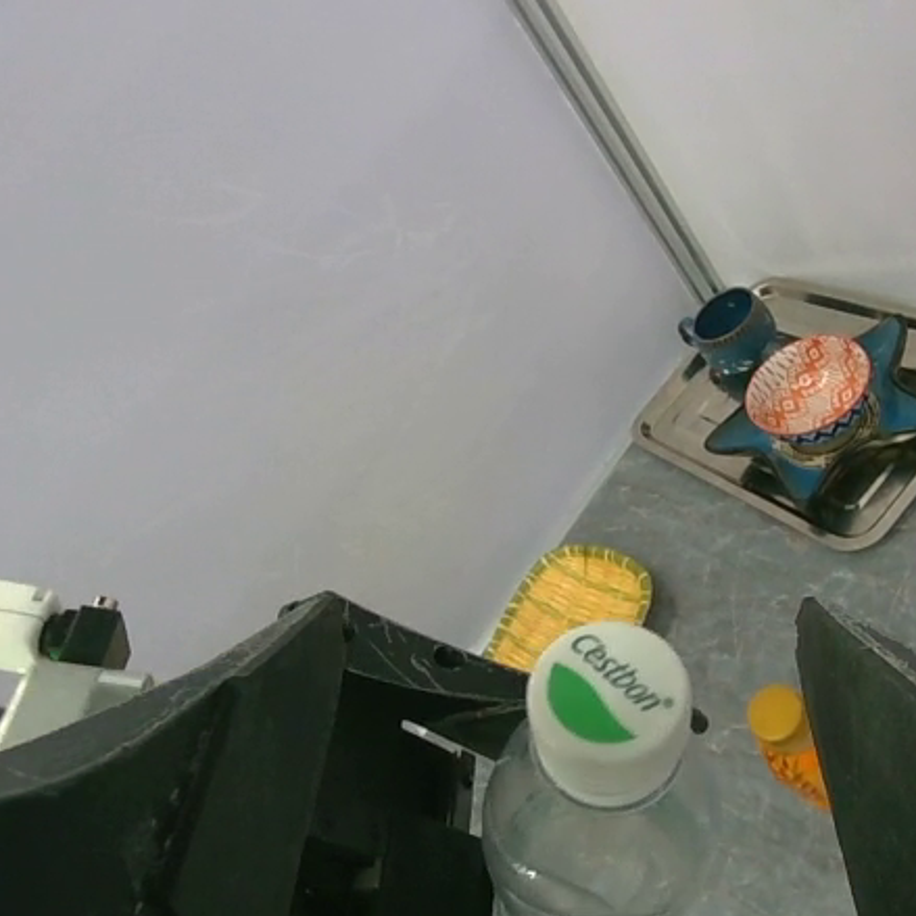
From the camera's perspective, is 'to the left of the orange bottle at [777, 714]' a wrong description of where the green logo is?
No
To avoid crossing, the arm entering from the image's left edge should take which object, the green logo or the orange bottle at [777, 714]?
The green logo
